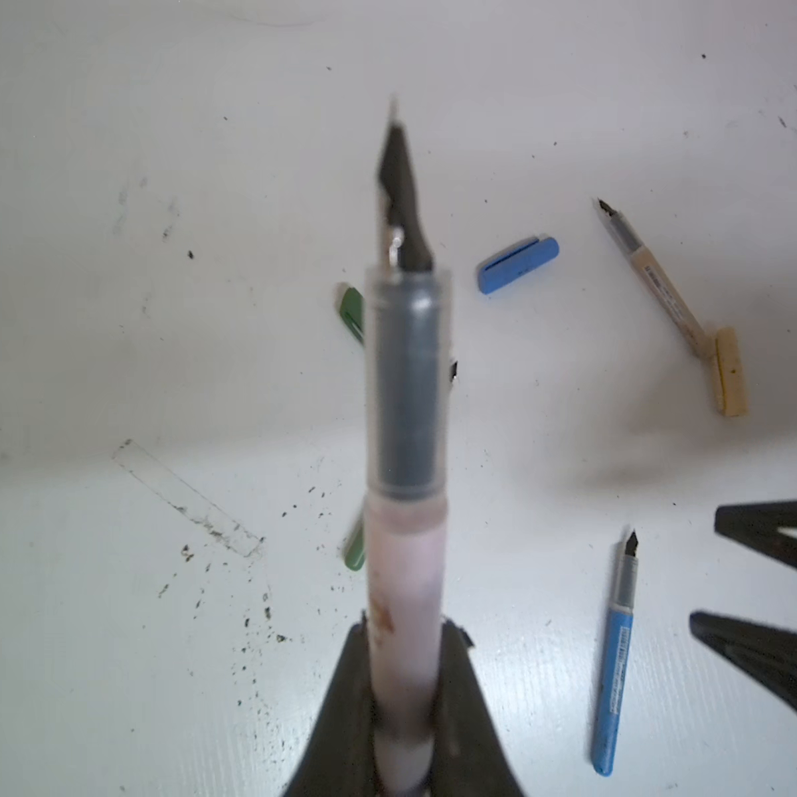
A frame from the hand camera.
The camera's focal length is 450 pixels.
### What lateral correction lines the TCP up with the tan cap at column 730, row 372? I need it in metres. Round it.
Right 0.22 m

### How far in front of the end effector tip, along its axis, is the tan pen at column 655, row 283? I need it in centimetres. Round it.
24 cm

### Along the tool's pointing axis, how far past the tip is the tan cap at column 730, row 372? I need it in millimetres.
208 mm

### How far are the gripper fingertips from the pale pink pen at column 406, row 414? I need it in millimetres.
62 mm

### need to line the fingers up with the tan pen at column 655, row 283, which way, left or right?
Right

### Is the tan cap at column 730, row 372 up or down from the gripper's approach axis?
Down

